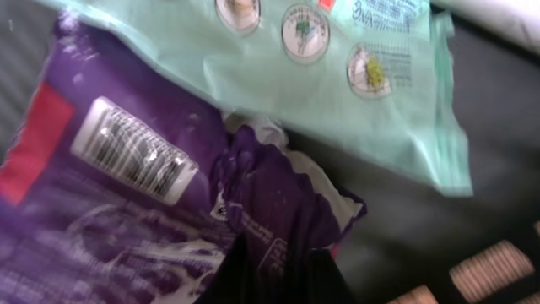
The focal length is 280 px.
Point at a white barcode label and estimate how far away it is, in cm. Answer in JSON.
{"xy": [116, 143], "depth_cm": 13.3}
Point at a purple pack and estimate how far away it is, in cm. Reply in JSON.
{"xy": [137, 188], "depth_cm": 13.6}
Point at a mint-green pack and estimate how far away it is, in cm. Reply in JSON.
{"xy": [334, 66], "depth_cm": 13.3}
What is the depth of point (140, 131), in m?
0.133
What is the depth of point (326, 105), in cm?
13.5
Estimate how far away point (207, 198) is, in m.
0.132
